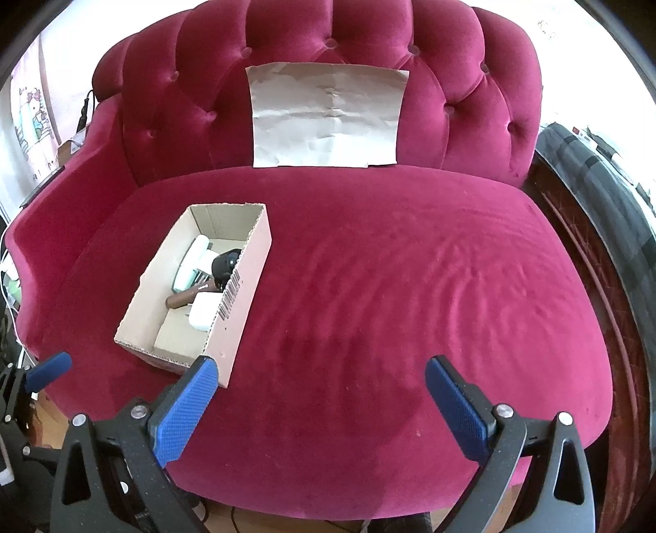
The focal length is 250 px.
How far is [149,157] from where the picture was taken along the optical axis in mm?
495

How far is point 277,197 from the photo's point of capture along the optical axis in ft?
1.39

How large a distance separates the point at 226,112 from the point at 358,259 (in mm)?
450

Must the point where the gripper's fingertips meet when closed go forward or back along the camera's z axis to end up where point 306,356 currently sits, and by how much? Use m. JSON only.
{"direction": "forward", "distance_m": 0.133}

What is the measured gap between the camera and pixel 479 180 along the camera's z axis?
1.541ft

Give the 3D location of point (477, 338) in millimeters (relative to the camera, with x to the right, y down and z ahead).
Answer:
(189, 66, 265)

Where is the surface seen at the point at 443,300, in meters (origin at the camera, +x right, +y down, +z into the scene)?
(0.152, 0.020, 0.296)

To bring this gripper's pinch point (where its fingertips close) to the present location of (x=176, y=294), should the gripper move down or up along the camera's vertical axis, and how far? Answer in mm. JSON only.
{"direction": "up", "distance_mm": 23}

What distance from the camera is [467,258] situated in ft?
1.09

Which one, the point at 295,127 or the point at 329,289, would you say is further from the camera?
the point at 295,127

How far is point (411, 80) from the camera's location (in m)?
0.37

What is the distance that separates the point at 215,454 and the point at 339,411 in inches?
5.51

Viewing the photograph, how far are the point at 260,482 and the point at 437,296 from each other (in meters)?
0.30

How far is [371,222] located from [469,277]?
0.17m

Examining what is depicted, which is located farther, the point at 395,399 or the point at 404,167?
the point at 404,167

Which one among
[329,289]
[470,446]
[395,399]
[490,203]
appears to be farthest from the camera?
[490,203]

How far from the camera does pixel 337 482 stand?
18.9 cm

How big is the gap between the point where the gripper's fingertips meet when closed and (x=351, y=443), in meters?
0.14

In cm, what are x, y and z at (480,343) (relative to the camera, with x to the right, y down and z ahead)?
(19.2, 7.3, 26.0)

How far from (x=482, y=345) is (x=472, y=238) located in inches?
7.24

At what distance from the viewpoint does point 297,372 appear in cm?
25.2

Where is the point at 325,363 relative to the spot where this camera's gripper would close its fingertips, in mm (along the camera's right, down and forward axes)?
(0, 46, 129)

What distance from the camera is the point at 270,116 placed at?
43.5 centimetres

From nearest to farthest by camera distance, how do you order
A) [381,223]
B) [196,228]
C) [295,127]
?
[196,228]
[381,223]
[295,127]

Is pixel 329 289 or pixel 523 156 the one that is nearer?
pixel 329 289

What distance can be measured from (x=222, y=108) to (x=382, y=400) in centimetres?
61.9

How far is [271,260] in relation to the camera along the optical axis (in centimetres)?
33.8
